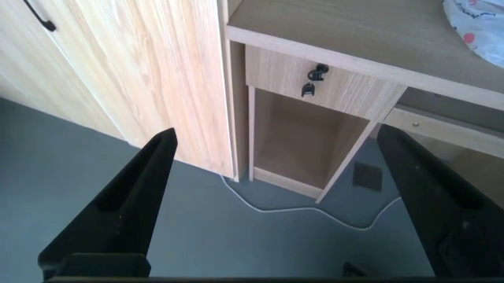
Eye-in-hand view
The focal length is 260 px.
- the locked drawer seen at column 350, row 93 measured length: 29 centimeters
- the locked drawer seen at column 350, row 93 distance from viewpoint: 49 centimeters
